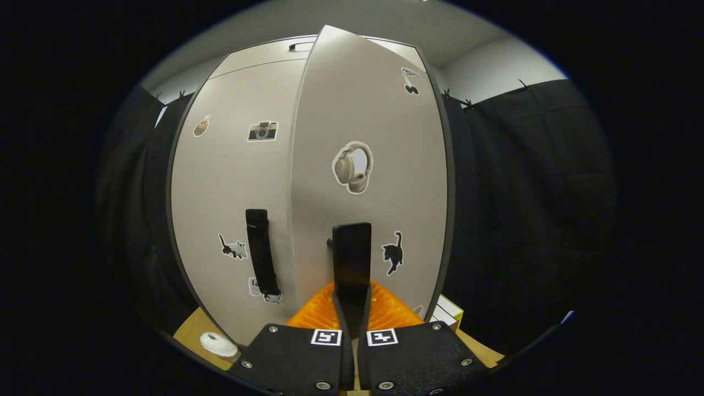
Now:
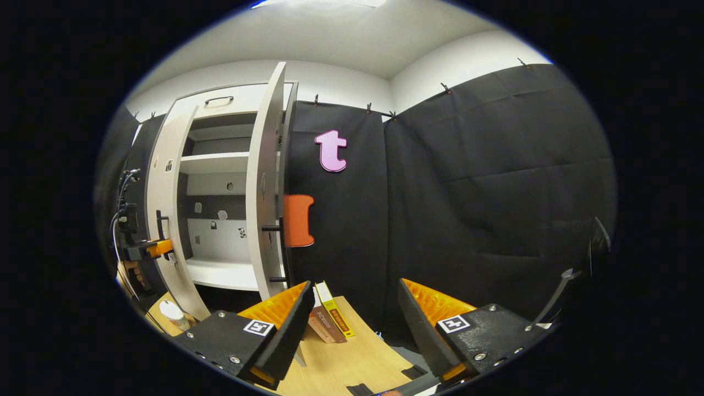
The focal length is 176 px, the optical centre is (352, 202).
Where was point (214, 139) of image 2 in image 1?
hidden
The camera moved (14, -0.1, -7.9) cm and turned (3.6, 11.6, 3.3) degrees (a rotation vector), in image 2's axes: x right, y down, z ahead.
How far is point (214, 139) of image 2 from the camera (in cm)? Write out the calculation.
Same point in image 1: hidden, so can't triangulate
Estimated depth ≈ 44.5 cm
